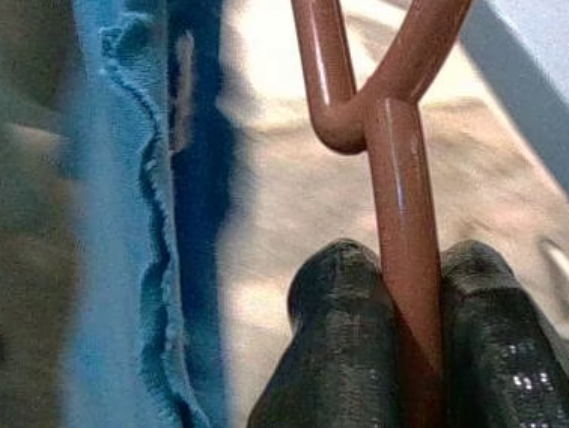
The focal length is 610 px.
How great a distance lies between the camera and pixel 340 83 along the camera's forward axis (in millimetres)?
99

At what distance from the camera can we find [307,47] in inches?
4.12

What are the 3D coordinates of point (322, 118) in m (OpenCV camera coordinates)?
(0.006, -0.015, 0.100)

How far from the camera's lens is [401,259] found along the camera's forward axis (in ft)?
0.258

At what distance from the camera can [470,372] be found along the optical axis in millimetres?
64

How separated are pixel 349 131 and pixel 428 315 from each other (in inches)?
1.31

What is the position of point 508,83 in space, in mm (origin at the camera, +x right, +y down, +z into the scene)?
(141, -82, 373)

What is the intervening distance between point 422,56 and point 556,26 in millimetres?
342

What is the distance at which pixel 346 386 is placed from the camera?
2.38 inches

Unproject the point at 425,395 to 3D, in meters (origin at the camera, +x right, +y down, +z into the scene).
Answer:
(0.017, 0.022, 0.071)

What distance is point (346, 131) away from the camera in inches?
3.76

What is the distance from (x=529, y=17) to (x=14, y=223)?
35.09 inches

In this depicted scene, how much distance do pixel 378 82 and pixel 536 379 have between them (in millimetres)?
50

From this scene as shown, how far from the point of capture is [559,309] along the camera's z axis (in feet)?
3.731

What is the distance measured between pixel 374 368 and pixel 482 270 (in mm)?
24

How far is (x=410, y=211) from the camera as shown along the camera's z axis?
81mm

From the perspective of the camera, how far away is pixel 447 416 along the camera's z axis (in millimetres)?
70
